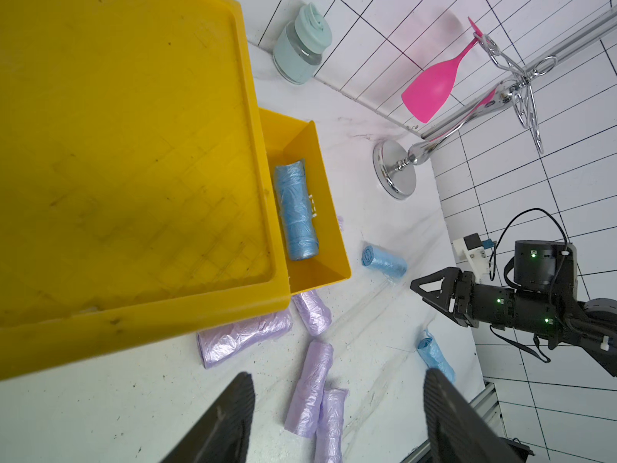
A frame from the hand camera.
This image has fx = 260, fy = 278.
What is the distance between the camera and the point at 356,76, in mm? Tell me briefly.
609 millimetres or so.
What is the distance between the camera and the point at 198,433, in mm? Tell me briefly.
69 millimetres or so.
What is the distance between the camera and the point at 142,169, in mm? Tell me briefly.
119 millimetres or so.
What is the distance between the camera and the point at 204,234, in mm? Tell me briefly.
126 millimetres or so.
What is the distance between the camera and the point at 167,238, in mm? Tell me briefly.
117 millimetres or so.
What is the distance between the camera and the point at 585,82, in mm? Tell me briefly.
546 millimetres or so.
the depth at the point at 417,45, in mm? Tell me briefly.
545 millimetres.
